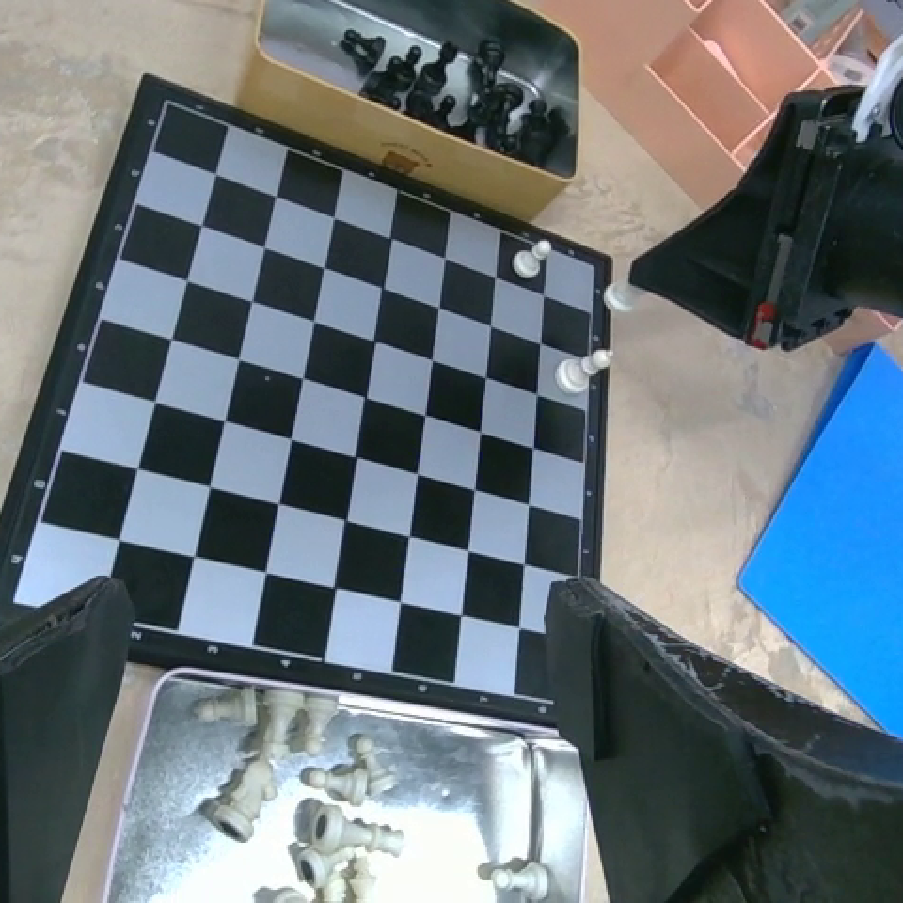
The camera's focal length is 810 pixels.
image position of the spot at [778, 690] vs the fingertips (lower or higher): Lower
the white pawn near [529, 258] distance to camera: 456 mm
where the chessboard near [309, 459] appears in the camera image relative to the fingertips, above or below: Above
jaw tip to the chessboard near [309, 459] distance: 230 mm
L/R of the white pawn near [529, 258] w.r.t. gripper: Right
